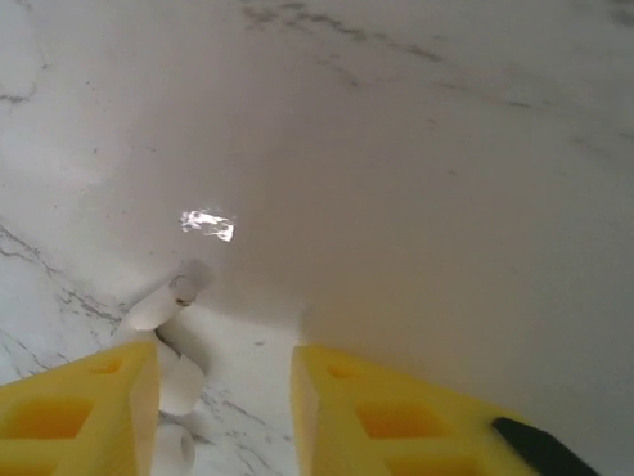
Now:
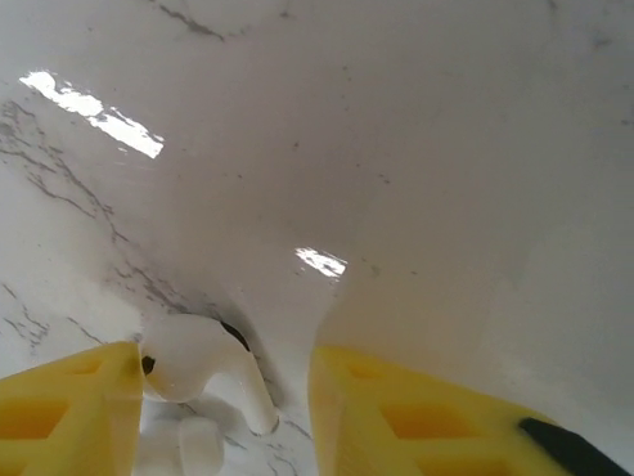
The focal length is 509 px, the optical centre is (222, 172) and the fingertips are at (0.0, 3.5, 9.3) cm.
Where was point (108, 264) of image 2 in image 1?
[55, 296]
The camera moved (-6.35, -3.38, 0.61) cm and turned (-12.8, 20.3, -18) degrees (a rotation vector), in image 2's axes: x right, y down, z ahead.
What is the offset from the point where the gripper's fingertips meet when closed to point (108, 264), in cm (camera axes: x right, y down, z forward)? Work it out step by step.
Same point in image 1: (55, 296)
Lens distortion: small
Corrected for the turn = (55, 296) rotated by (12.8, -20.3, 18) degrees = (-194, 94)
Disparity in x = -194 − 108 = -302 px
Pixels from centre = -194 − 222 = -416 px
Depth = (focal length × move right − pixels from centre × move ahead) / disparity = (509 × (-6.35) − (-416) × 0.61) / (-302) = (-3232.15 − (-253.76)) / (-302) = -2978.39 / (-302) = 9.9 cm
Right of the camera = (x − centre x) × depth / focal length = (108 − 222) × 9.9 / 509 = -2.2 cm
Down from the camera = (y − centre y) × depth / focal length = (264 − 172) × 9.9 / 509 = 1.8 cm
From the fingertips = (right, down, depth) − fingertips = (-2.2, 1.8, 9.9) − (0.0, 3.5, 9.3) = (-2.2, -1.7, 0.6) cm
Between the fingers? maybe
